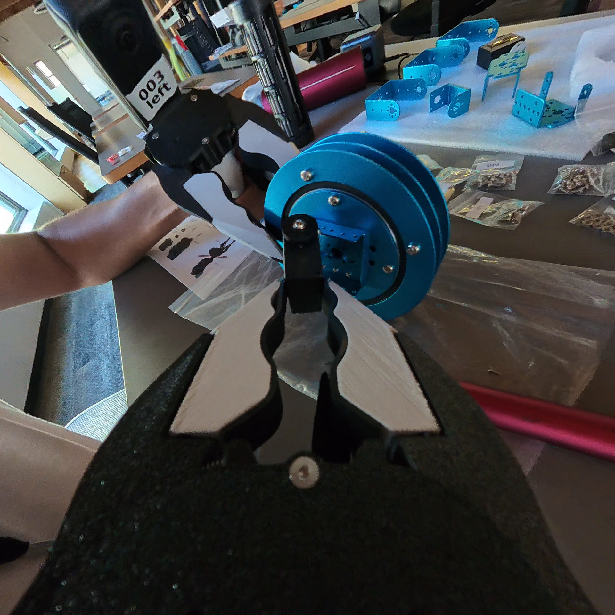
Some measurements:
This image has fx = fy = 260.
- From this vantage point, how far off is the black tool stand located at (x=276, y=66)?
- 36.3 cm.
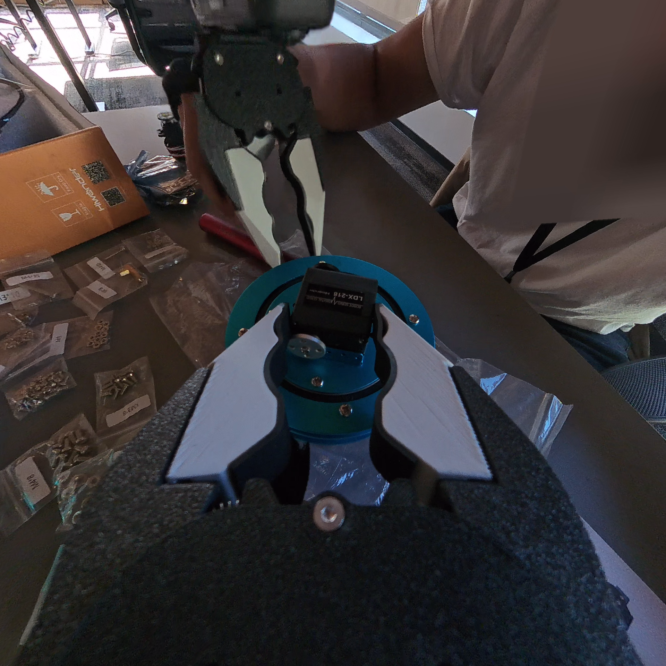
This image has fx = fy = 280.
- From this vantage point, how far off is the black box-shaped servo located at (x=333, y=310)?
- 13.8 cm.
